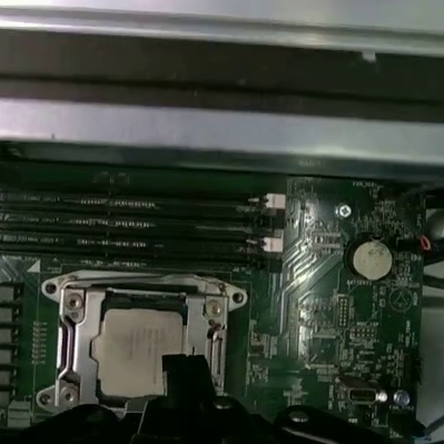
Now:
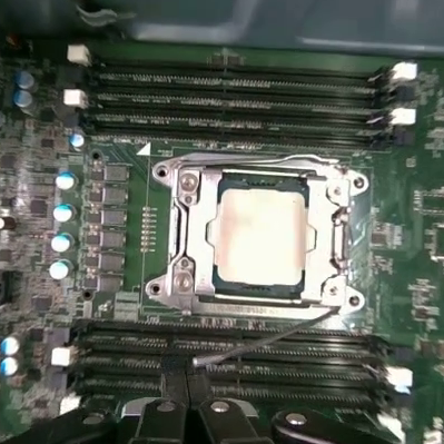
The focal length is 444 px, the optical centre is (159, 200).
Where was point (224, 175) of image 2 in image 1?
[108, 293]
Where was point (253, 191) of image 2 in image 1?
[133, 311]
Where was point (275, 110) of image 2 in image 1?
[158, 229]
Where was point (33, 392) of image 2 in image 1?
out of view
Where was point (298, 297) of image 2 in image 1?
hidden
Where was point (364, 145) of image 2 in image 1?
[244, 261]
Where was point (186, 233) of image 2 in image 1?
[72, 348]
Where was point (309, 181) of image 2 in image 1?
[188, 300]
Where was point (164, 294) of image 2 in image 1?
[52, 404]
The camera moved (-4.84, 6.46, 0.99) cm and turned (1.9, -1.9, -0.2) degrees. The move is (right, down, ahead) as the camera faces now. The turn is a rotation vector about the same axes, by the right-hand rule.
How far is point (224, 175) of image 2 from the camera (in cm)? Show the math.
Same point in image 1: (108, 293)
Lens distortion: small
Corrected for the turn = (108, 293) rotated by (-1.9, 1.9, 0.2) degrees = (122, 308)
Disparity in y = 308 - 175 = 133 px
Pixels from centre = 308 - 200 = 108 px
Depth = (focal length * move down - pixels from centre * move ahead) / disparity = (444 * 6.46 - 108 * 0.99) / 133 = (2868.24 - 106.92) / 133 = 2761.32 / 133 = 20.8 cm
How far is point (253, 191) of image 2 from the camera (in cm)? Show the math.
Same point in image 1: (133, 311)
Lens distortion: small
Corrected for the turn = (133, 311) rotated by (-1.9, 1.9, 0.2) degrees = (147, 327)
Disparity in y = 327 - 191 = 136 px
Pixels from centre = 327 - 200 = 127 px
Depth = (focal length * move down - pixels from centre * move ahead) / disparity = (444 * 6.46 - 127 * 0.99) / 136 = (2868.24 - 125.73) / 136 = 2742.51 / 136 = 20.2 cm
